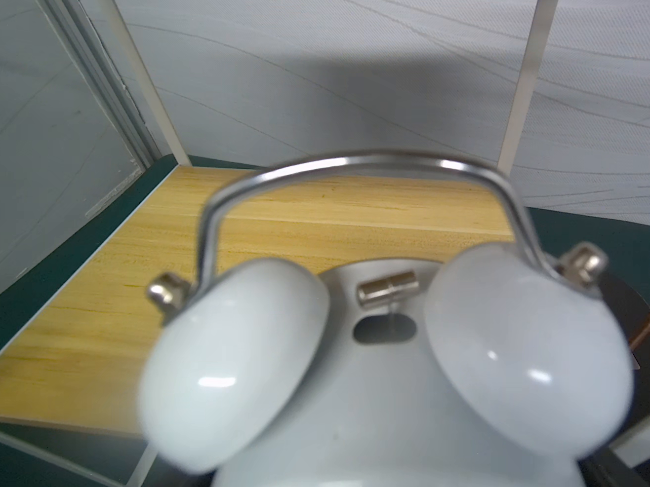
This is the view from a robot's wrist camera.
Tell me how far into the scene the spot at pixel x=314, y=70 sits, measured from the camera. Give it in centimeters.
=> 46.7 centimeters
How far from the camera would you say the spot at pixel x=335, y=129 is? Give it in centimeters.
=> 51.4 centimeters
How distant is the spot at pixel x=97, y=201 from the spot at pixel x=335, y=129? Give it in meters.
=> 0.415 meters
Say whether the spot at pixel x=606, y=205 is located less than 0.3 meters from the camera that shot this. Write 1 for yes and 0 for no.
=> 0
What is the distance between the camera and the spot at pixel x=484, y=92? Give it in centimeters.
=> 39.7 centimeters
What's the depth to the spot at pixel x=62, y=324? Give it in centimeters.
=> 21.8 centimeters
